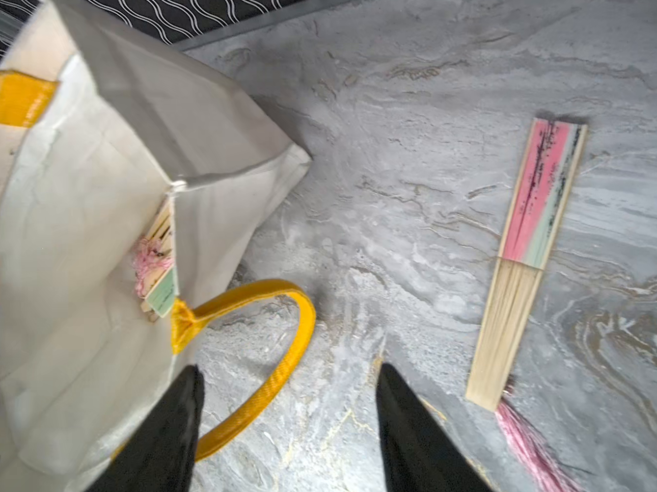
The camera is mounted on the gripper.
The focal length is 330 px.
To line the gripper up with the yellow handle at (x=243, y=415), it should move 0.046 m to the left and 0.203 m down.
The left/right displacement of the bag at (x=79, y=194) relative to the tool tip is 0.189 m to the left.
Along the gripper's pointing direction, the bag at (x=79, y=194) lies ahead of the fingertips by 0.197 m.
Only counting the approach direction, the yellow handle at (x=243, y=415) is forward of the fingertip plane by 0.120 m.
